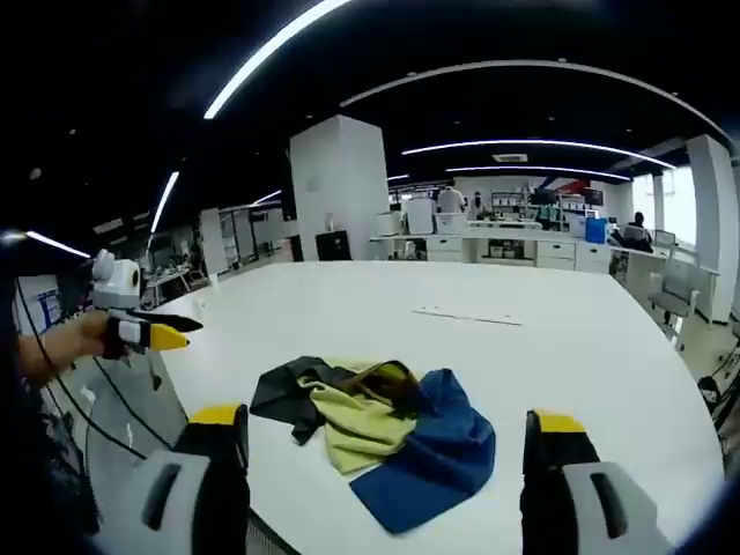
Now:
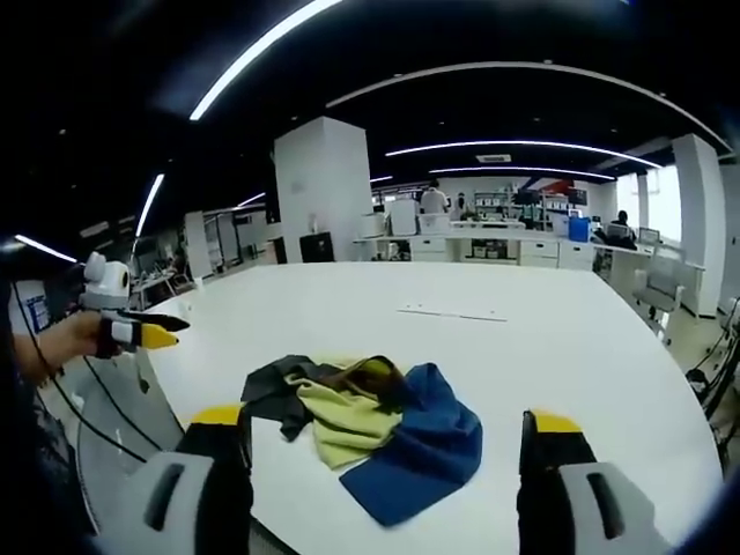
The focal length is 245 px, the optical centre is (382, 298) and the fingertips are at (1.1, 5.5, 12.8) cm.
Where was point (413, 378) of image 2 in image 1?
[428, 384]
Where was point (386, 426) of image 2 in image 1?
[399, 432]
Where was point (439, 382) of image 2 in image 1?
[455, 388]
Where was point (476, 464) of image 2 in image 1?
[488, 473]
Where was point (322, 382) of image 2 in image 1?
[335, 385]
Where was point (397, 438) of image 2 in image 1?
[409, 446]
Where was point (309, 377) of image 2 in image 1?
[322, 380]
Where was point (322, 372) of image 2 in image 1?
[335, 376]
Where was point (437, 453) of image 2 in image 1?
[449, 462]
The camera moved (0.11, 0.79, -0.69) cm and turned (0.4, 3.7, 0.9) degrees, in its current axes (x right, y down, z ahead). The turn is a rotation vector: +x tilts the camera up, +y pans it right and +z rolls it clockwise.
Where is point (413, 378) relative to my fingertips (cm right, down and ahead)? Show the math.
Same point in image 1: (428, 384)
Lens distortion: small
Corrected for the turn = (428, 384) rotated by (-0.4, -3.7, -0.9) degrees = (413, 384)
Disparity in y = 384 - 378 = 6 px, too small to triangulate
Depth by eye ~ 33.4 cm
Right of the camera ~ 4.4 cm
Down from the camera ~ 11.4 cm
Offset = (right, down, depth) - fingertips = (4.4, 11.4, 33.4) - (1.1, 5.5, 12.8) = (3.3, 5.9, 20.6) cm
Between the fingers? no
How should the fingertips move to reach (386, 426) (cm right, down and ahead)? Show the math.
Same point in image 1: (399, 432)
Lens distortion: too large to triangulate
Depth by eye ~ 28.2 cm
Right of the camera ~ 0.6 cm
Down from the camera ~ 16.2 cm
Offset = (right, down, depth) - fingertips = (0.6, 16.2, 28.2) - (1.1, 5.5, 12.8) = (-0.5, 10.7, 15.4) cm
Between the fingers? no
